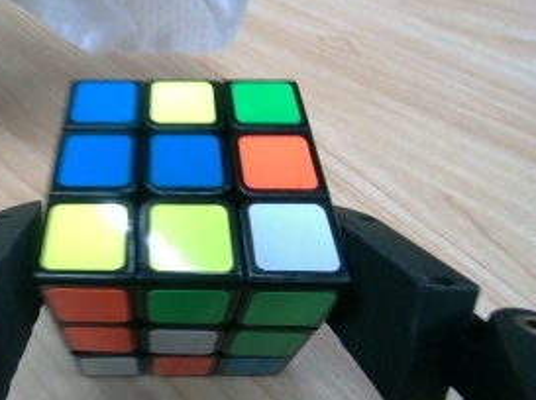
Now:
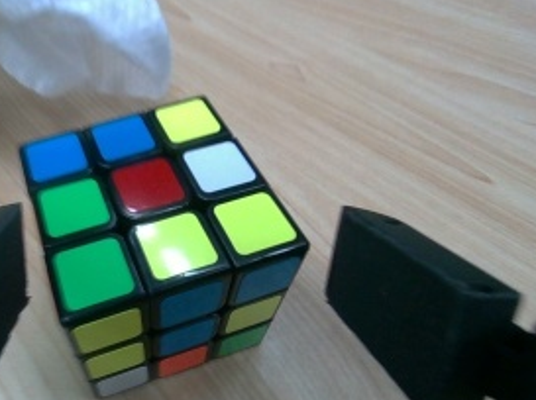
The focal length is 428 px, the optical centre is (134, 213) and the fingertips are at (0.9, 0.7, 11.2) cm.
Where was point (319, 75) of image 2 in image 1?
[372, 48]
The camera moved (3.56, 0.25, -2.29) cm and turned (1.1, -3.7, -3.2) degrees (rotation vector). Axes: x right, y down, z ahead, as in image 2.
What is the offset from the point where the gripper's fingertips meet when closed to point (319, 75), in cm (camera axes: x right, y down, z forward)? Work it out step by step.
In image 1: (372, 48)
Lens distortion: small
Without the rotation = (372, 48) rotated by (-1.1, 3.7, 3.2) degrees = (417, 66)
Parallax in x = 417 - 319 = 98 px
Pixels from centre = 417 - 134 = 283 px
Depth = (focal length × move right - pixels from centre × move ahead) / parallax = (428 × 3.56 - 283 × (-2.29)) / 98 = (1523.68 - (-648.07)) / 98 = 2171.75 / 98 = 22.2 cm
Right of the camera = (x - centre x) × depth / focal length = (319 - 134) × 22.2 / 428 = 9.6 cm
Down from the camera = (y - centre y) × depth / focal length = (75 - 213) × 22.2 / 428 = -7.2 cm
From the fingertips = (right, down, depth) - fingertips = (9.6, -7.2, 22.2) - (0.9, 0.7, 11.2) = (8.7, -7.9, 11.0) cm
Would the fingertips close on that exact spot? no
